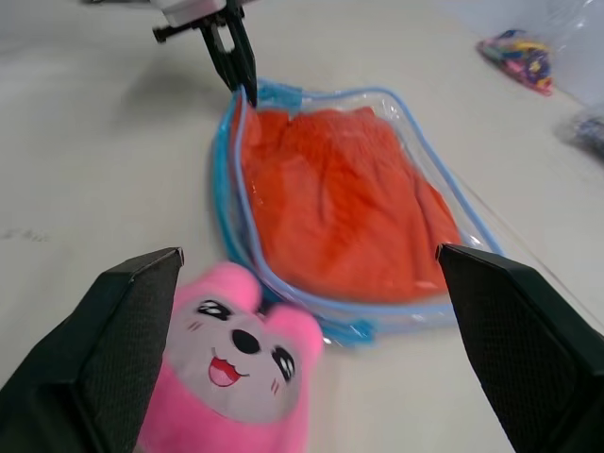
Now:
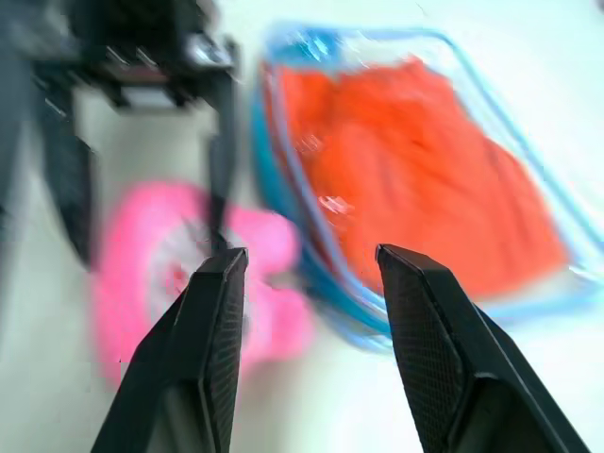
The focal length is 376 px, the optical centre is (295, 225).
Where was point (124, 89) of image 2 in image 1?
moved
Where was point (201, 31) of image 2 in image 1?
moved
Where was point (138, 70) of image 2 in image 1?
moved
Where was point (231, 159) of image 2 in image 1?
moved
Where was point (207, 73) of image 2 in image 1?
moved
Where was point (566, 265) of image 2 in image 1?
hidden
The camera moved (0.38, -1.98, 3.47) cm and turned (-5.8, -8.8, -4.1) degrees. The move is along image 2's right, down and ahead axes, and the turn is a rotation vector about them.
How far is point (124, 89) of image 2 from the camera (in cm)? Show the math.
In image 1: it moved, so can't triangulate
Depth by eye ≈ 16.1 cm
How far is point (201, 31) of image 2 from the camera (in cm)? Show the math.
In image 1: it moved, so can't triangulate
Depth by eye ≈ 15.6 cm
